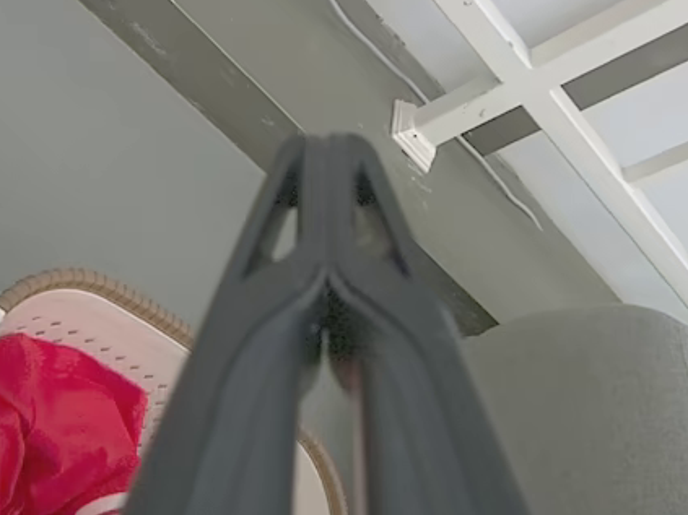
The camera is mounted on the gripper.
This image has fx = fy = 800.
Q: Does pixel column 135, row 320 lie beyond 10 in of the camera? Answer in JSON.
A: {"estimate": true}
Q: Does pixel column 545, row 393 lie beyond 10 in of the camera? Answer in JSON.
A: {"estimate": true}
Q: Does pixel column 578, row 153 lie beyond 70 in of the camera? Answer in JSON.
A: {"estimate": false}
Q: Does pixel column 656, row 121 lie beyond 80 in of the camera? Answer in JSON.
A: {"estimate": false}
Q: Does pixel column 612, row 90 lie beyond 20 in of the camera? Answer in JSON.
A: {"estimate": true}
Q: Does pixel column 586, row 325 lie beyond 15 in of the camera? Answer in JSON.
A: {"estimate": true}
